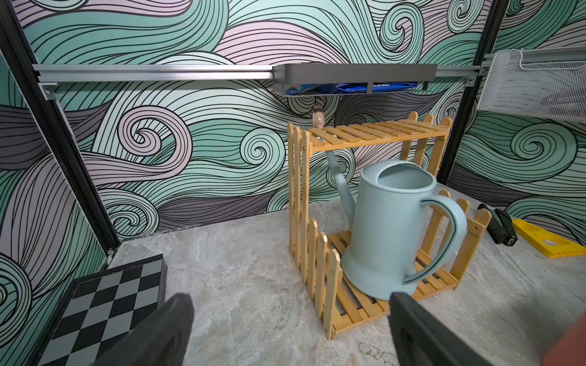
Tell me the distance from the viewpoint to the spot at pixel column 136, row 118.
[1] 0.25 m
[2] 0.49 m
2
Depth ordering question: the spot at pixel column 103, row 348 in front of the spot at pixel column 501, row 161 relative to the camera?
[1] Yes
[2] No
1
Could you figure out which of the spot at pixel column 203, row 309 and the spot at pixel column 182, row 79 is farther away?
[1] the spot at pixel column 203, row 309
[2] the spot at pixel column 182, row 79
2
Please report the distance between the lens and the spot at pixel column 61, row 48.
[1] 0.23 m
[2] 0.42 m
2
